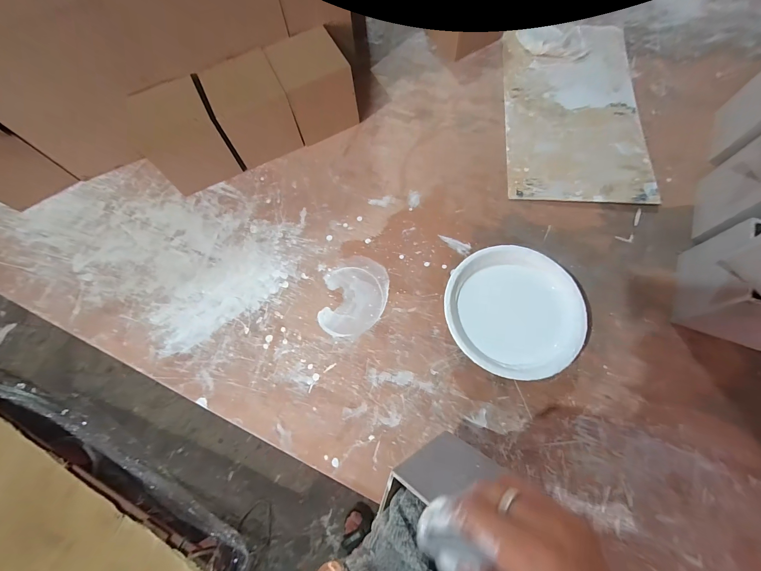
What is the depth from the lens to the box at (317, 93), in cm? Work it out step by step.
Opposite edges: (296, 35), (339, 132)
Physical size across the line of sight ≈ 18.1 cm
Size in pixels = √((339 − 296)² + (132 − 35)²) = 106 px
Focal length ≈ 320 px
Distance from the camera = focal length × physical size ÷ size in pixels = 320 × 18.1 ÷ 106 = 54.6 cm
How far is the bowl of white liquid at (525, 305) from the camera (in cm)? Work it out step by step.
Opposite edges: (444, 313), (589, 313)
Physical size across the line of sight ≈ 19.6 cm
Size in pixels = 589 − 444 = 145 px
Distance from the camera = focal length × physical size ÷ size in pixels = 320 × 19.6 ÷ 145 = 43.3 cm
